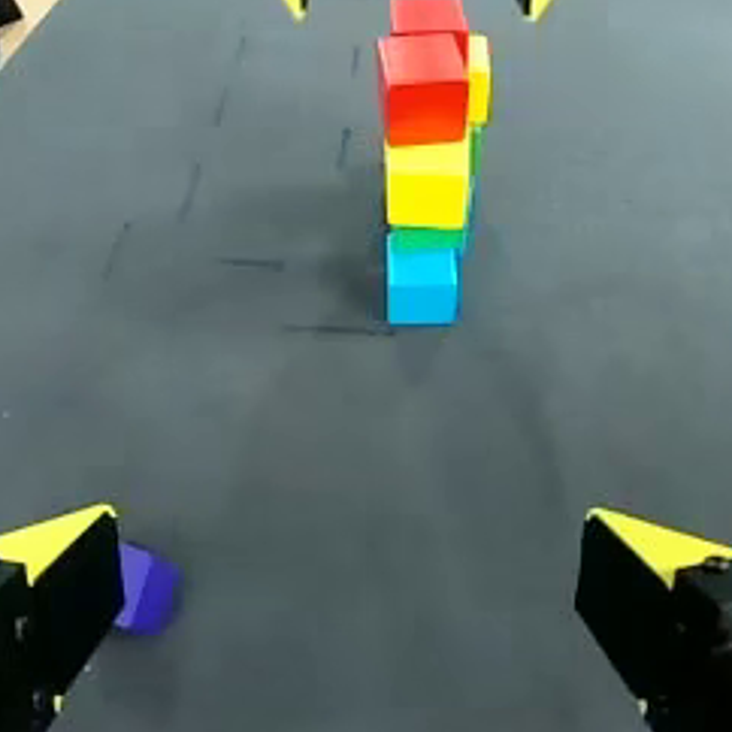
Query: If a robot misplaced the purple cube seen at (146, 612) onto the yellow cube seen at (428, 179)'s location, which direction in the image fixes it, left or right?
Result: left
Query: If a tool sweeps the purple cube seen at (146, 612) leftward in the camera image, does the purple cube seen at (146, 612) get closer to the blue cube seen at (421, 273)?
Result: no
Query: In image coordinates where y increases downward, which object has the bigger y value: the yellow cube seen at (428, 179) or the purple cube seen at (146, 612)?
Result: the purple cube
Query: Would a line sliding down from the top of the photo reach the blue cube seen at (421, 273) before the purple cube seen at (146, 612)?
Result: yes
